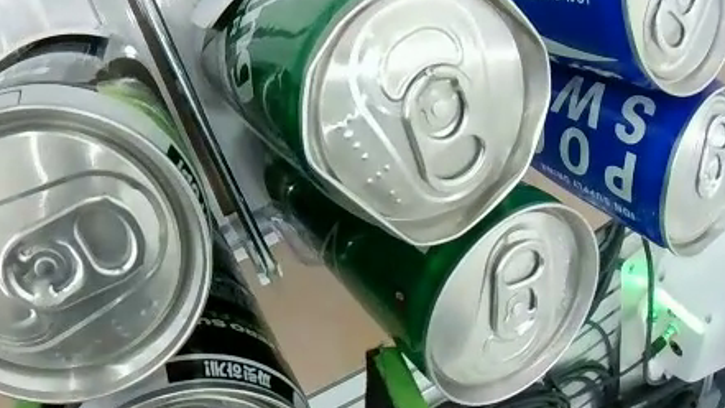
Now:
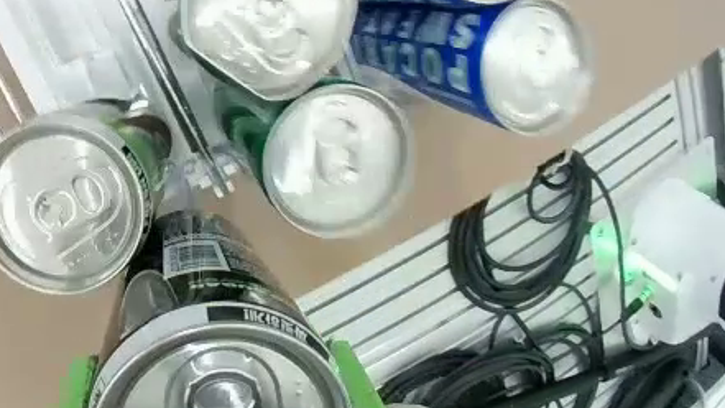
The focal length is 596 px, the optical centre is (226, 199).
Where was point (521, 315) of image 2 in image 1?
hidden
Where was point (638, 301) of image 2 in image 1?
[661, 340]
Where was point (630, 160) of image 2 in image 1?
hidden
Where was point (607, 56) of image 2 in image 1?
hidden
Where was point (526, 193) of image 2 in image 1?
hidden
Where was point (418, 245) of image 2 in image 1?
hidden
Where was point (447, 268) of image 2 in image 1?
hidden
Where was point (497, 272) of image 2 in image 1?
hidden
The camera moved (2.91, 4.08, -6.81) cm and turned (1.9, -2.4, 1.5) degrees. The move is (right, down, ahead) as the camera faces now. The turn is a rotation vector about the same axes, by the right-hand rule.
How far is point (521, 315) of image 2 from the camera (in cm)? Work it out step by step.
In image 1: hidden, so can't triangulate
Depth ≈ 58.2 cm
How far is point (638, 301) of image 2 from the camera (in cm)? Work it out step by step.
In image 1: (661, 340)
Lens distortion: too large to triangulate
Depth ≈ 54.7 cm
